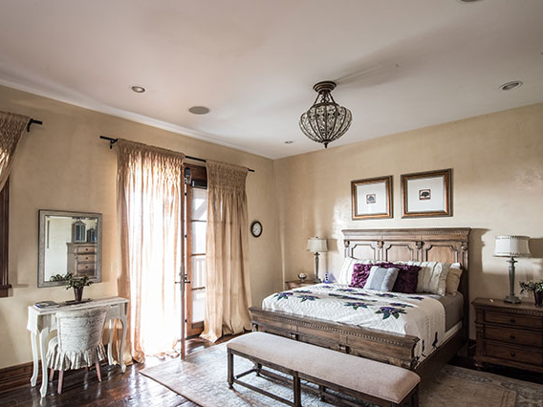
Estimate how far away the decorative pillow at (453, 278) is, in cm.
391.2
